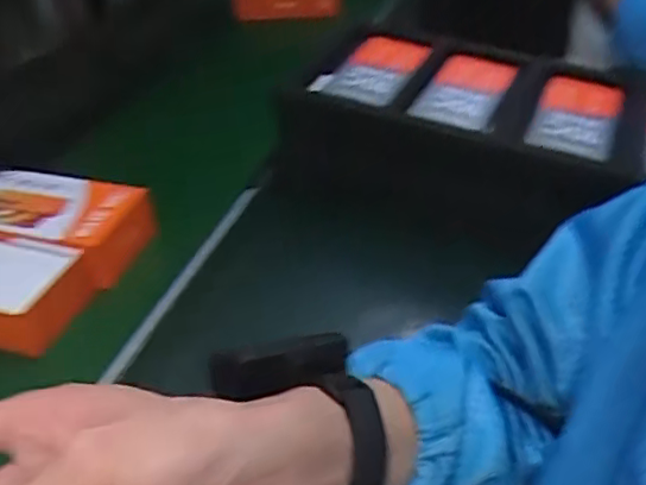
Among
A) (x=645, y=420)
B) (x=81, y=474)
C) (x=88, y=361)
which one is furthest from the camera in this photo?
(x=88, y=361)

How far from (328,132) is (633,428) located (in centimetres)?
48.8

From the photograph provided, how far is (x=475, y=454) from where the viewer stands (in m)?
0.33

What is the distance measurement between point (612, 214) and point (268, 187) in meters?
0.46

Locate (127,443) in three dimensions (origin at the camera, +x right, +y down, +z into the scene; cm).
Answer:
(-6.9, 7.1, 23.7)

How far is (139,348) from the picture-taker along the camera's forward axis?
2.009 feet

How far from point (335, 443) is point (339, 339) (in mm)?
500

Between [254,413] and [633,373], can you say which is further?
[633,373]

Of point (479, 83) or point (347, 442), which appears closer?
point (347, 442)

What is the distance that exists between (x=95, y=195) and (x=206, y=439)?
50.7 centimetres

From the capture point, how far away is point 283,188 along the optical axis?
2.486 ft

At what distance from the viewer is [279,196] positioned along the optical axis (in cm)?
75.8

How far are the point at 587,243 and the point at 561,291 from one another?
3.0 centimetres

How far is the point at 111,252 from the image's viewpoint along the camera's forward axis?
25.56 inches

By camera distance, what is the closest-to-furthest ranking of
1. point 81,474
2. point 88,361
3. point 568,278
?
point 81,474 < point 568,278 < point 88,361

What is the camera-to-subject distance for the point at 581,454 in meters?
0.34

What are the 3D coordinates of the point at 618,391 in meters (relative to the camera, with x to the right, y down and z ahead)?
(0.139, 0.070, 0.315)

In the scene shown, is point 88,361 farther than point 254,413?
Yes

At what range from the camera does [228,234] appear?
2.326 feet

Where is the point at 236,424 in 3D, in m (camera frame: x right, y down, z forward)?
(-0.032, 0.067, 0.246)

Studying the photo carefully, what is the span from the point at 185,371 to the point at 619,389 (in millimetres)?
438

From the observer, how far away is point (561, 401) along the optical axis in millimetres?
360

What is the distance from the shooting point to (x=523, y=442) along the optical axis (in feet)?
1.24
